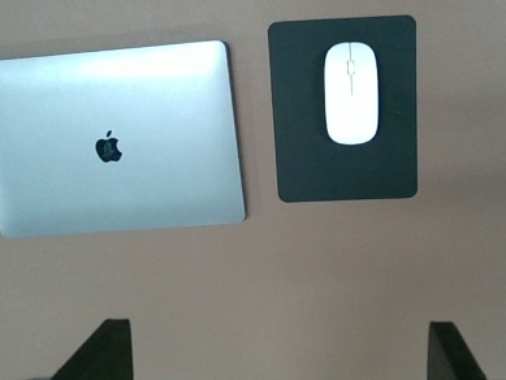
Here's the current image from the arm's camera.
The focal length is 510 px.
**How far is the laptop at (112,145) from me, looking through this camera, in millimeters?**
It's about 586 mm away.

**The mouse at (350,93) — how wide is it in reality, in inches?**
About 2.3 in across.

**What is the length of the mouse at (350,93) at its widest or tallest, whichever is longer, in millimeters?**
Roughly 115 mm.

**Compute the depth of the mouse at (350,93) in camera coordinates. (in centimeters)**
I'd estimate 56.5 cm.

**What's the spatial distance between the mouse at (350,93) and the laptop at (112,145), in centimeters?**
~28.2 cm

